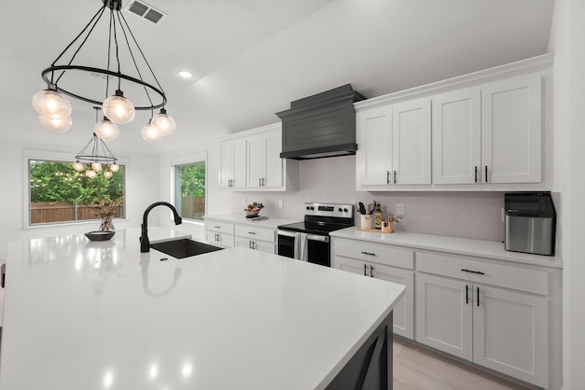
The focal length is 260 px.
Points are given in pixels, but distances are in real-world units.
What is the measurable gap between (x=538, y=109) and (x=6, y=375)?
9.65ft

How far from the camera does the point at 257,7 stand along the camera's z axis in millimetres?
2170

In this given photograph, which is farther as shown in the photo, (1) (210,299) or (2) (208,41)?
(2) (208,41)

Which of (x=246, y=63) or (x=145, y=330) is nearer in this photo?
(x=145, y=330)

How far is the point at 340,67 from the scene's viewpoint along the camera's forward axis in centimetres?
274

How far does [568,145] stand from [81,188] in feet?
25.0

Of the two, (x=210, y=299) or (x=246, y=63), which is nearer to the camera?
(x=210, y=299)

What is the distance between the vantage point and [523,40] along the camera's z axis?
2.05 meters

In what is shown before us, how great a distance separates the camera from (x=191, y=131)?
16.8ft

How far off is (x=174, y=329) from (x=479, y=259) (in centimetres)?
208

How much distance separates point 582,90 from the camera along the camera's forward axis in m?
1.23

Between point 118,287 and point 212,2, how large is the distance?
7.23ft

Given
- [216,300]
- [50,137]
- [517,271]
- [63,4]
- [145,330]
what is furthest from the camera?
[50,137]

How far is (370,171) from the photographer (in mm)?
2760

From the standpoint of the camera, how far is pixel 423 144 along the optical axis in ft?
7.87

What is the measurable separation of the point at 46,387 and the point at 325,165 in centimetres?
326

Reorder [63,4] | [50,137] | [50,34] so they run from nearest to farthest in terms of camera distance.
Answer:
[63,4]
[50,34]
[50,137]

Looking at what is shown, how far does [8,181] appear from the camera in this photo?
4.83m

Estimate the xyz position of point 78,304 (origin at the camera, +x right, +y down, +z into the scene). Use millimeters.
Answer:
(-843, 432, 1026)

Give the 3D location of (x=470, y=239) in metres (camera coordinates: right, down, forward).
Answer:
(1.64, 0.41, 2.44)

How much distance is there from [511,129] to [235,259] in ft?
7.32

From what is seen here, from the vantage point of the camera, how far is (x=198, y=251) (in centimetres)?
230

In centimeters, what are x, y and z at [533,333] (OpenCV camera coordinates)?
(160, 92, 176)
